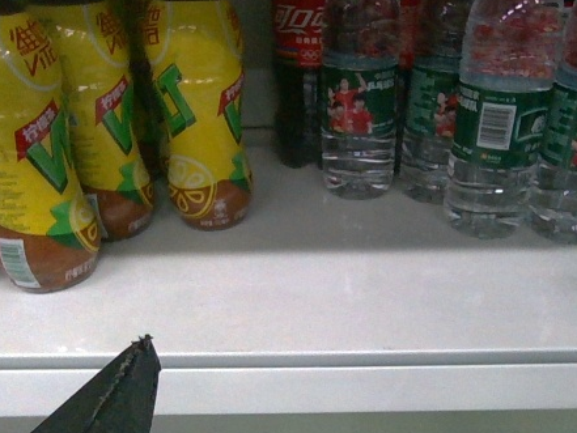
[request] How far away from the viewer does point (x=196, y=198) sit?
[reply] 0.403 metres.
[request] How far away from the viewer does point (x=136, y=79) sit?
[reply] 0.406 metres.
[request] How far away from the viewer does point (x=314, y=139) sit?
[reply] 0.505 metres.
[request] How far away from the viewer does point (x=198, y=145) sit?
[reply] 0.386 metres.
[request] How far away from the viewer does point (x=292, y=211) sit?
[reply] 0.452 metres.
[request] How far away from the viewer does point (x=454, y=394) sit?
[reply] 0.293 metres.
